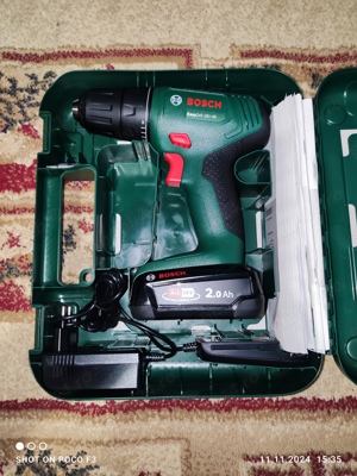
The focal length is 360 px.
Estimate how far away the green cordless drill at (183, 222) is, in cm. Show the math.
Opposite edges: (165, 87), (165, 319)
Actual size ≈ 21.4 cm
Size in pixels = 319 - 87 = 232 px
Distance from the camera = focal length * actual size / size in pixels = 360 * 21.4 / 232 = 33.2 cm
